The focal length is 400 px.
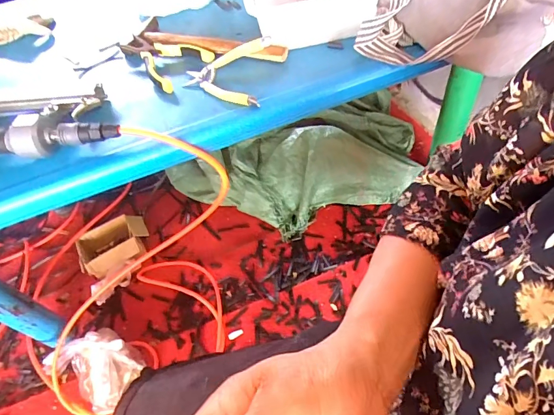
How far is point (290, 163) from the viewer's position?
1.024 metres

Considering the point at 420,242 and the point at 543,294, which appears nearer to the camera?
the point at 543,294

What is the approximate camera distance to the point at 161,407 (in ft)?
1.234

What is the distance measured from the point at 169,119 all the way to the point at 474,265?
0.458 meters

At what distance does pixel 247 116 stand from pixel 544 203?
1.329 feet

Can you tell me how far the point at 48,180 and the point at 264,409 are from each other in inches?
17.87

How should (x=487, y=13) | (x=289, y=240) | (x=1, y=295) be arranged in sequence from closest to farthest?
(x=487, y=13) < (x=1, y=295) < (x=289, y=240)

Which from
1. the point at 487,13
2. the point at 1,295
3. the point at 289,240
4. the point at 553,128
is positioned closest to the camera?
the point at 553,128

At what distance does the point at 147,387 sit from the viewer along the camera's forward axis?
401mm

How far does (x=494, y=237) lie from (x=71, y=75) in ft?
2.237

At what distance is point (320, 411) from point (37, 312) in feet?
2.635

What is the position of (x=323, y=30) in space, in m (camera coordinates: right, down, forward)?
(0.071, -0.267, 0.588)

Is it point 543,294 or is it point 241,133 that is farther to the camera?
point 241,133

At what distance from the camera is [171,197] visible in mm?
1145

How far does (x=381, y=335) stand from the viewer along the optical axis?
21.7cm

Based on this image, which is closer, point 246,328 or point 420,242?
point 420,242

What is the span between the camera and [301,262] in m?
0.964

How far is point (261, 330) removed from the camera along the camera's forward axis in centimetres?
87.2

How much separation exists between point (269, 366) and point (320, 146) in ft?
2.692

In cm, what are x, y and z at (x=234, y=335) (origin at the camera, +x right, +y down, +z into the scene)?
(-9.2, 27.7, 86.6)

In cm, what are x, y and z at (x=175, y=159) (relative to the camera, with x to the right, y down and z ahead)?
(-13.6, -6.5, 52.8)

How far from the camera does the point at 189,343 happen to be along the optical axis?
0.873m

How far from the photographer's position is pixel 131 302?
956 mm
